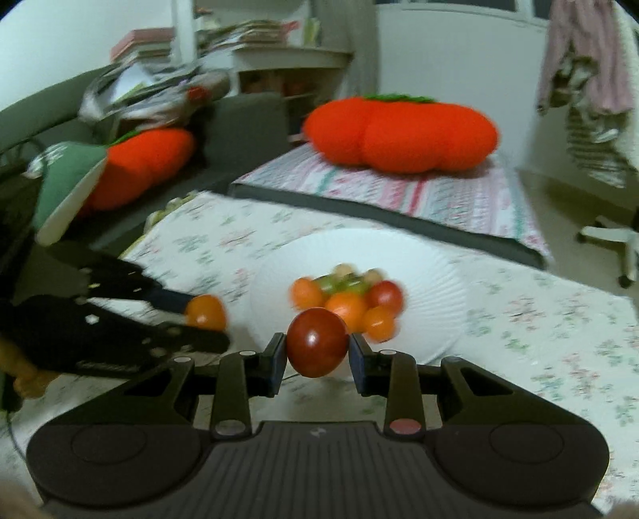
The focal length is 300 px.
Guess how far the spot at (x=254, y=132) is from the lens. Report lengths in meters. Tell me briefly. Approximately 0.618 m.
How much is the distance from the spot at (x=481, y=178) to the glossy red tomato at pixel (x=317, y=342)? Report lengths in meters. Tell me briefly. About 0.460 m, straight-line.
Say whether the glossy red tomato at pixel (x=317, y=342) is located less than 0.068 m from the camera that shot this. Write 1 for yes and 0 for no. 0
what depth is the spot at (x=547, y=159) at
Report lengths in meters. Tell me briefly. Maybe 1.309 m.
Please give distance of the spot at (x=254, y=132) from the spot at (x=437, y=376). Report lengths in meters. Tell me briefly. About 0.664 m.
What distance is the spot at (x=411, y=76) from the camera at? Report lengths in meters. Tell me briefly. Close to 1.532 m.
